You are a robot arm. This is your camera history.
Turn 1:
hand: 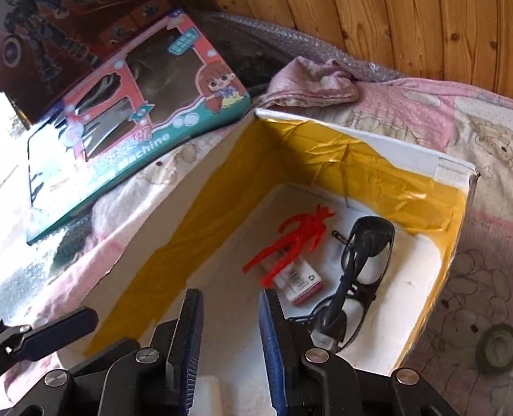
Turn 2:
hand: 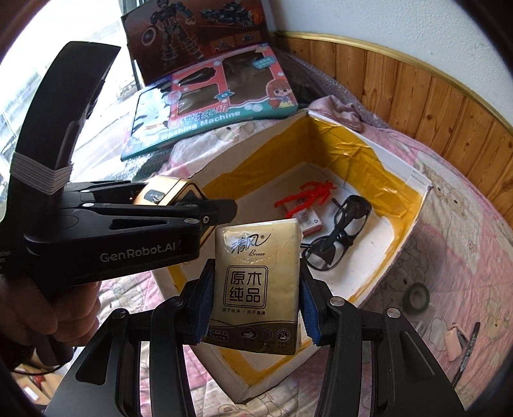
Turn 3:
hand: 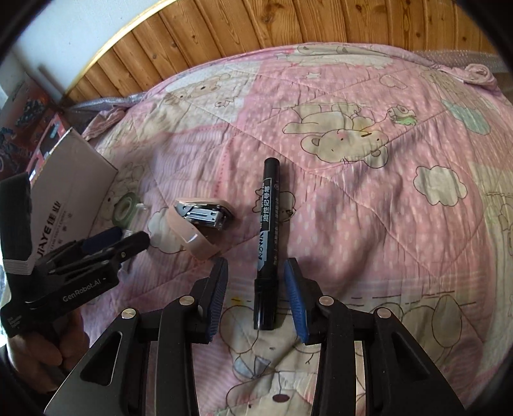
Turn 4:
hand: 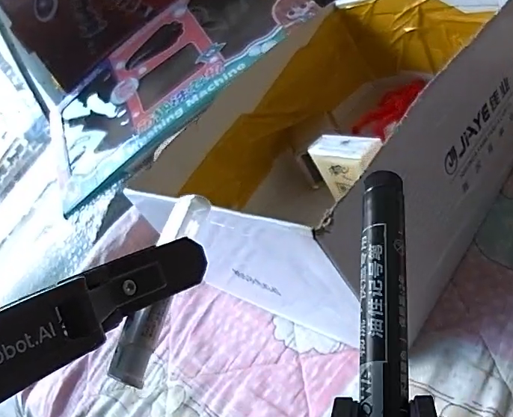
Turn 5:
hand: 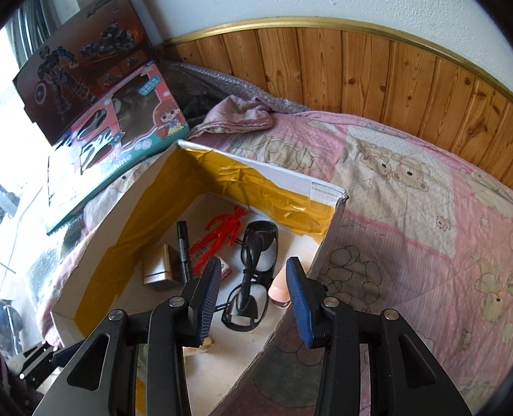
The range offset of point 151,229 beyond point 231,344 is 6.0 centimeters.
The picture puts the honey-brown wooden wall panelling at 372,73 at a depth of 28.9 centimeters.
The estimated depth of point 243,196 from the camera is 28.1 centimeters.
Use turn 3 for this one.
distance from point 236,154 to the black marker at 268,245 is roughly 10.9 centimeters
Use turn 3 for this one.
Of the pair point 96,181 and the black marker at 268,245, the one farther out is point 96,181.
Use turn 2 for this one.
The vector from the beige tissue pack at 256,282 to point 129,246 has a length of 6.2 centimeters.
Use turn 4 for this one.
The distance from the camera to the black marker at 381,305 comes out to 12.2 centimeters.
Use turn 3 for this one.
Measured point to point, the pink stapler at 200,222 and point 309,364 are 12.9 centimeters apart.
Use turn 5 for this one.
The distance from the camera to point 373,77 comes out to 29.3 centimeters.
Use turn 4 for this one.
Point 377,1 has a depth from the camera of 43.2 centimeters.
